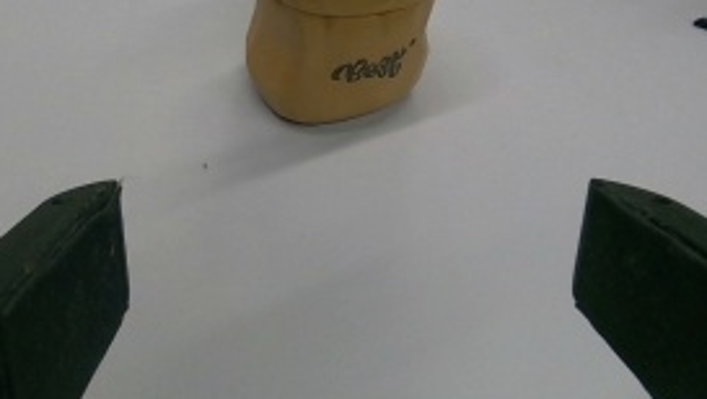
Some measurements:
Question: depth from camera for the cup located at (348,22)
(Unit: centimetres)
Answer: Looks like 21.9 cm.

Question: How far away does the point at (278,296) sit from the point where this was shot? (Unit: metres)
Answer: About 0.205 m from the camera.

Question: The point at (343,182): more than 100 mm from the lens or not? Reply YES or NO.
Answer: YES

